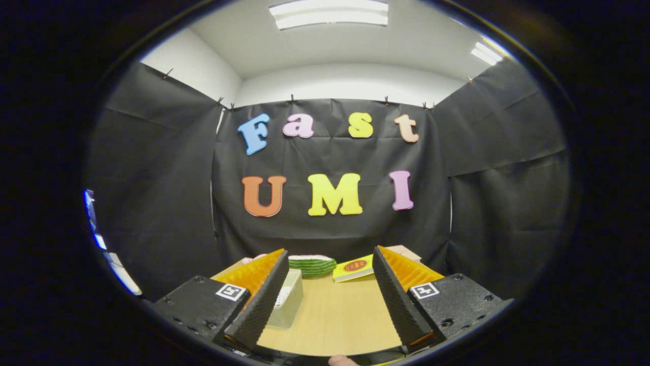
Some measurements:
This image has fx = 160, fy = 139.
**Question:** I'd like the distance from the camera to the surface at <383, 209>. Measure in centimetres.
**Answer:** 103

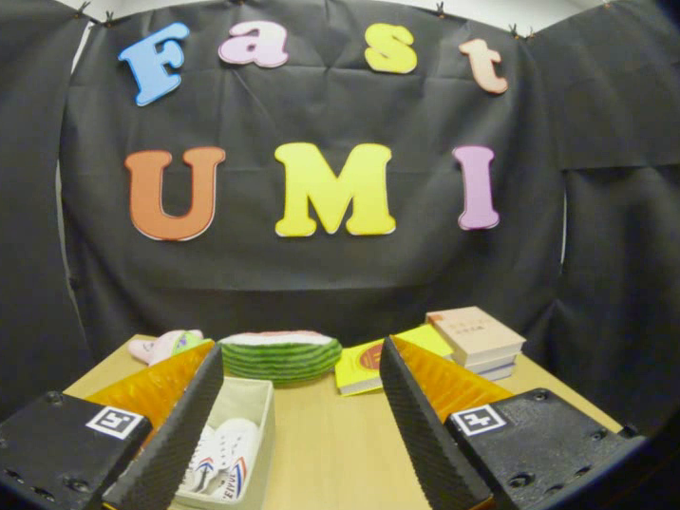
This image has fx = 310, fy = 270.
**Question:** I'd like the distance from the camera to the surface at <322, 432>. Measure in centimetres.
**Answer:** 50

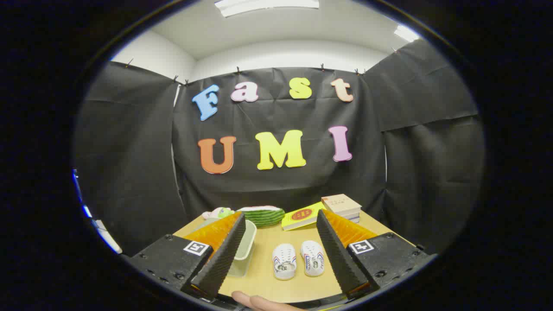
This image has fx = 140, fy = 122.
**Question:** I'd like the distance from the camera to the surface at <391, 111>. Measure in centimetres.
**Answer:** 83

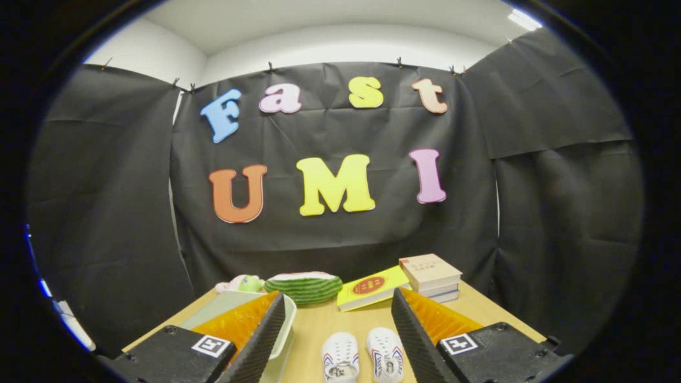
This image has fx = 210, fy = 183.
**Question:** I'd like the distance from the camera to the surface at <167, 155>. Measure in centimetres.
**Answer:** 86

